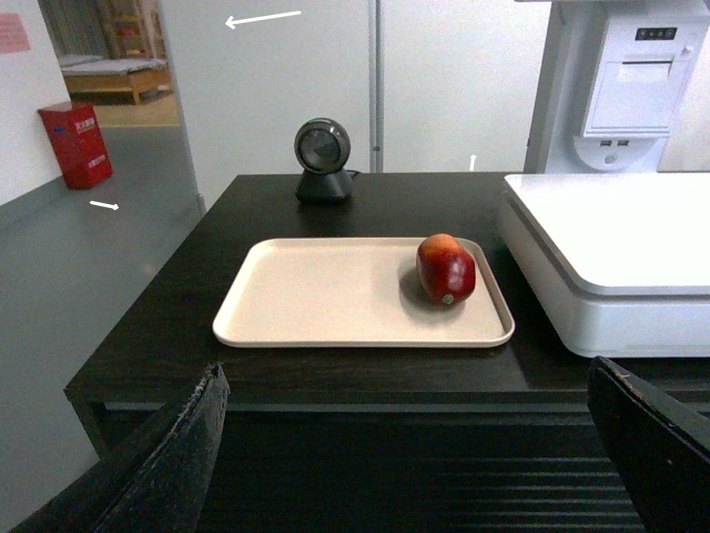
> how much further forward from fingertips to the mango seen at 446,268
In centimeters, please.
32.8
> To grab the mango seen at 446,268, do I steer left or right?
right
